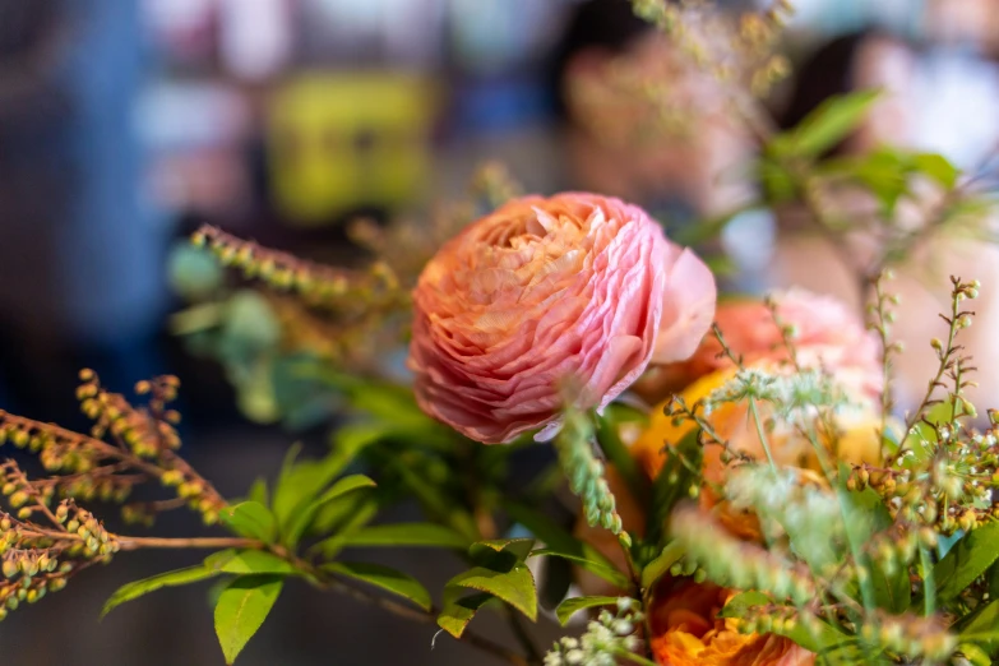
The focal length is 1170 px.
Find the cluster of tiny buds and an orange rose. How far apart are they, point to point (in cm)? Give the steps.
Cluster of tiny buds: at (296, 271), depth ≈ 35.5 cm
Orange rose: at (748, 438), depth ≈ 28.8 cm
Difference across the image ≈ 13.1 cm
Depth difference = 35.5 − 28.8 = 6.7 cm
Total distance = √(difference across the image² + depth difference²) = √(13.1² + 6.7²) = 14.7 cm
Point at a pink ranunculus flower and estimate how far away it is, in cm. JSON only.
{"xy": [551, 313], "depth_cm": 27.2}
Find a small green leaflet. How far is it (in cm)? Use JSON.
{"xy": [407, 536], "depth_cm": 31.4}
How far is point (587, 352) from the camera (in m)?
0.270
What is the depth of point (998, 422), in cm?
26.1
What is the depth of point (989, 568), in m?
0.272
